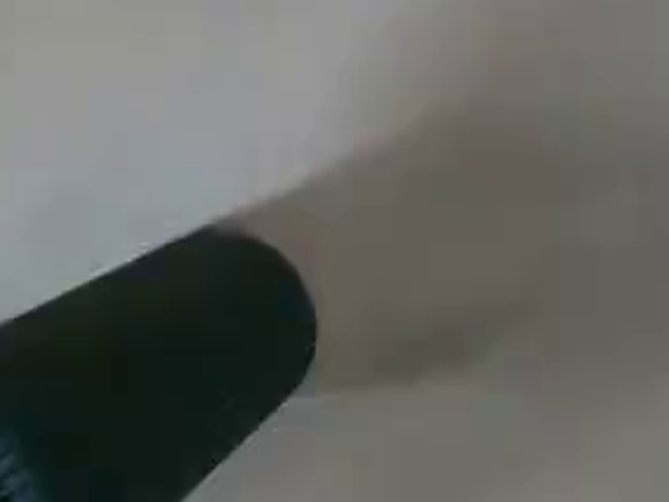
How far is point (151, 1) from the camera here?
412 mm

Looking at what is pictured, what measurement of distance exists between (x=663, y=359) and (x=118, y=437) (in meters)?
0.213

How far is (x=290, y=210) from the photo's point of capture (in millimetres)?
412

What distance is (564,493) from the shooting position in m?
0.396

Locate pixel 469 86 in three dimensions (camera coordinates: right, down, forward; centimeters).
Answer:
(5.5, -6.6, 36.4)

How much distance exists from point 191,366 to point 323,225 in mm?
98

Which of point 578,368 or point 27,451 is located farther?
point 578,368

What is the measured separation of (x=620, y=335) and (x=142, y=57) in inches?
9.58

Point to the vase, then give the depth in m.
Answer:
(121,387), 0.310 m

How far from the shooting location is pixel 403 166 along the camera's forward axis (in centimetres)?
38.5

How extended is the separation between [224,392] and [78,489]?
3.28 inches

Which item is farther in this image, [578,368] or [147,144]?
[147,144]

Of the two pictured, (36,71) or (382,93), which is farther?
(36,71)

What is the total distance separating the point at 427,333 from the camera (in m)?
0.402

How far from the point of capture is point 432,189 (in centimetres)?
38.3

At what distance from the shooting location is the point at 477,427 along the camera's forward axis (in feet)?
1.328

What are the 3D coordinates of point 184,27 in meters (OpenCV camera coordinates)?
(-0.065, -0.098, 0.408)

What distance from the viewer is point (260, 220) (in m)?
0.420
